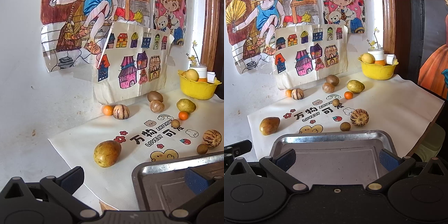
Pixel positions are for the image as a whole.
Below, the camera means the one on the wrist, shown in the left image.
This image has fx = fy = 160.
(1) Looking at the picture, what's the actual width of the brownish mango near (x=107, y=153), in cm?
Solution: about 5 centimetres
(2) Tell me the distance between the yellow bowl near (x=198, y=87) and the brownish mango near (x=107, y=153). Use cm.
Solution: about 52 centimetres
(3) Which one is closer up, the striped melon near (x=212, y=139) or the brownish mango near (x=107, y=153)?
Solution: the brownish mango
(4) Who's closer to the camera, the metal tray near (x=175, y=165) or the yellow bowl near (x=198, y=87)?
Solution: the metal tray
